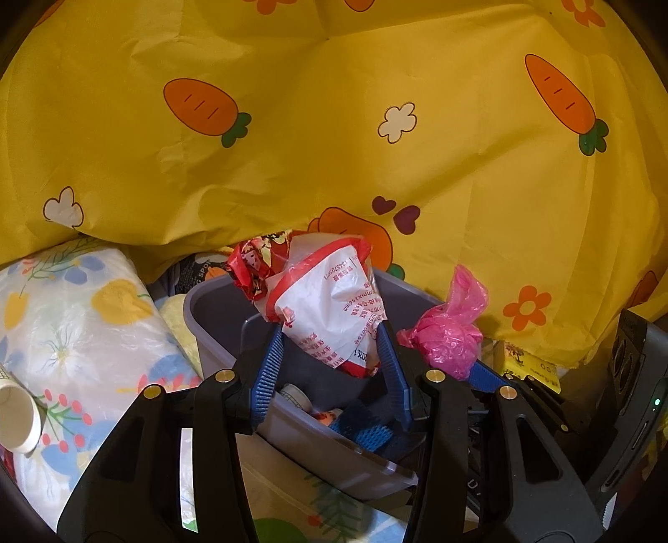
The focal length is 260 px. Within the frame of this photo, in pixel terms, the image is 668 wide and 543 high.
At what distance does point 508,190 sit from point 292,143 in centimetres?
36.3

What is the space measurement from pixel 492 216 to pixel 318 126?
0.314 meters

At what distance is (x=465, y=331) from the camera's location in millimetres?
141

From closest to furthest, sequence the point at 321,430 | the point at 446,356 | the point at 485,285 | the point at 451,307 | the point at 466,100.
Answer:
the point at 321,430 < the point at 446,356 < the point at 451,307 < the point at 466,100 < the point at 485,285

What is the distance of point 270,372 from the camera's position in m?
0.088

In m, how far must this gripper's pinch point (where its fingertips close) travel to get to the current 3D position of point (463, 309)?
0.097

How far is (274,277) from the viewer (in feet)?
0.398

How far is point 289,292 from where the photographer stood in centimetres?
10.9

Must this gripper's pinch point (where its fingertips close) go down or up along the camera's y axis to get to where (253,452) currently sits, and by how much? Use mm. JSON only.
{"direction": "down", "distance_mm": 109}

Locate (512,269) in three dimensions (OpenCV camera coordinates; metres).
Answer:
(0.277, 0.005, 0.315)

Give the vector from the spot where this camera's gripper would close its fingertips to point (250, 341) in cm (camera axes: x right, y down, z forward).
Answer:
(-9.0, 5.0, 13.6)

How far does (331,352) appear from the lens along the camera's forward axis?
0.111m

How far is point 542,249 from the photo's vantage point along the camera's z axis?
27.7 cm

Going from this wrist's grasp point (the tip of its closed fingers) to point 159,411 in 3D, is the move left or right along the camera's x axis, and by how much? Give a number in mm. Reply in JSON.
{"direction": "left", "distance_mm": 51}

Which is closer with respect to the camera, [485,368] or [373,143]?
[485,368]

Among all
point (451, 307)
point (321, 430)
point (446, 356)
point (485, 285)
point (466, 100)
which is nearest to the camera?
point (321, 430)

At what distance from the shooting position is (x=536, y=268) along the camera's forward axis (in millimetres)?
290

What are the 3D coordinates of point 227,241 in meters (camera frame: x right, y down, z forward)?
(-0.197, -0.047, 0.457)

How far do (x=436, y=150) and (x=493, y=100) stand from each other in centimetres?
12.3

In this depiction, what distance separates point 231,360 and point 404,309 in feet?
0.768

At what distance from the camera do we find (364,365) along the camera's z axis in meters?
0.121

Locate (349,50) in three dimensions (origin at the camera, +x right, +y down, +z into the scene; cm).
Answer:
(3.2, -36.6, 31.5)

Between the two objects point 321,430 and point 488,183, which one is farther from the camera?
point 488,183

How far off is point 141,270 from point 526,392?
559 mm

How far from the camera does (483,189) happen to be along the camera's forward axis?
1.001ft

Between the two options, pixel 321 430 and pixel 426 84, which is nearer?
pixel 321 430

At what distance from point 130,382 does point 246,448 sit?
0.382ft
